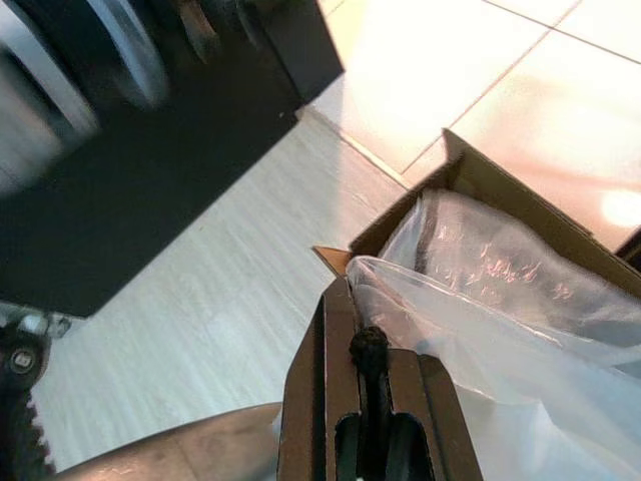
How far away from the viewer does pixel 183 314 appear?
890 millimetres

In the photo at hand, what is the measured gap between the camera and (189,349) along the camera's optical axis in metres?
0.85

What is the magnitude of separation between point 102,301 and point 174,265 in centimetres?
17.3

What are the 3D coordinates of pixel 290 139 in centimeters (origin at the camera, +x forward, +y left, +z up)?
(100.1, 7.4, 23.4)

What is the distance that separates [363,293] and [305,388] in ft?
0.11

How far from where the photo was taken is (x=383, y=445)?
0.07m

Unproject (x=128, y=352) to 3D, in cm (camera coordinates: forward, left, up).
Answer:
(90.4, 43.1, -26.3)

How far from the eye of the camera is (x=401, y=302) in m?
0.10

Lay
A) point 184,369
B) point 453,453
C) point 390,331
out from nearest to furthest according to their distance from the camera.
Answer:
point 453,453 → point 390,331 → point 184,369

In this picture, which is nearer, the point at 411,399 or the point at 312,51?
the point at 411,399

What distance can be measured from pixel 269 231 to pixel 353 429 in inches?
33.34

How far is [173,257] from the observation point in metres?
0.97

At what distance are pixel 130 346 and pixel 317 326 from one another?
95.4 centimetres

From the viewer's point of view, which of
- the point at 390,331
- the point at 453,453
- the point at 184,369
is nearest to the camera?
the point at 453,453

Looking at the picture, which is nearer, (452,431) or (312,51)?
(452,431)

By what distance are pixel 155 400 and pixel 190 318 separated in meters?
0.18

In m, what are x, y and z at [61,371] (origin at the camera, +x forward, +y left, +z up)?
(0.957, 0.616, -0.324)

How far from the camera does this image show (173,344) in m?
0.87

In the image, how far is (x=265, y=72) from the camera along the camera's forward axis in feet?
2.87

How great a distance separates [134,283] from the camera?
0.98m

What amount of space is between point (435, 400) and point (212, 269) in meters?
0.89

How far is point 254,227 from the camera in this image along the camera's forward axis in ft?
3.03
